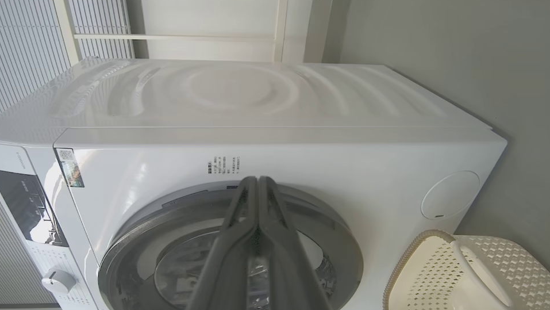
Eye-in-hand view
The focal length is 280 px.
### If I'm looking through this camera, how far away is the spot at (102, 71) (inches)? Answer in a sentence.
Seen from the camera, the spot at (102, 71) lies at a depth of 24.4 inches.

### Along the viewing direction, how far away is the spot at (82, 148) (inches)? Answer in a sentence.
From where the picture was taken, the spot at (82, 148) is about 14.2 inches away.

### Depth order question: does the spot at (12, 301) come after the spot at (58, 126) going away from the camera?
Yep

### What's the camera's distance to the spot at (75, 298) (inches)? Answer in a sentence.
Looking through the camera, the spot at (75, 298) is about 21.0 inches away.

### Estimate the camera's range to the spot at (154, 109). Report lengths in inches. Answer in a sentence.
In this image, the depth of the spot at (154, 109) is roughly 18.1 inches.

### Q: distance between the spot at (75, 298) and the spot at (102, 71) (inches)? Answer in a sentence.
The distance of the spot at (75, 298) from the spot at (102, 71) is about 19.7 inches.

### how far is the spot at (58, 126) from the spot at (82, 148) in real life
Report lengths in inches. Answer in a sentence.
The vector from the spot at (82, 148) to the spot at (58, 126) has a length of 2.8 inches.

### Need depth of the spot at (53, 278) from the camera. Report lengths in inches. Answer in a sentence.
Measured from the camera, the spot at (53, 278) is 18.8 inches away.

